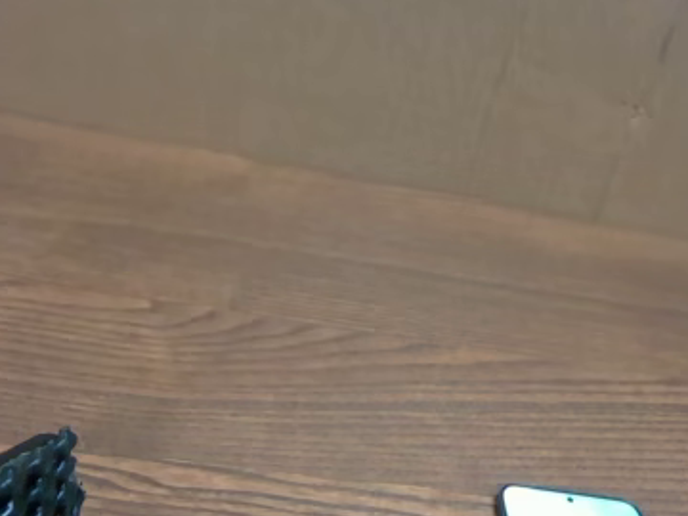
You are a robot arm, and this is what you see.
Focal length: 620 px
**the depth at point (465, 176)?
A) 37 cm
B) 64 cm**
B)

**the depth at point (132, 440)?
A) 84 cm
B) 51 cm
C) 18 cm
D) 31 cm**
D)

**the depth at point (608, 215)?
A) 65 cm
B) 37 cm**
A)

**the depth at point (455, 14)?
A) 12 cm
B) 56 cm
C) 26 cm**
B)

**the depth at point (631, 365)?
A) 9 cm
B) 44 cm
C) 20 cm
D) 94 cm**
B)

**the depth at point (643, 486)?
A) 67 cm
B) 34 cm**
B)

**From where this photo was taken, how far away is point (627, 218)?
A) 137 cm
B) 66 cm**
B)

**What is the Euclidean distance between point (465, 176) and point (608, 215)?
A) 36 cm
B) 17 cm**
B)

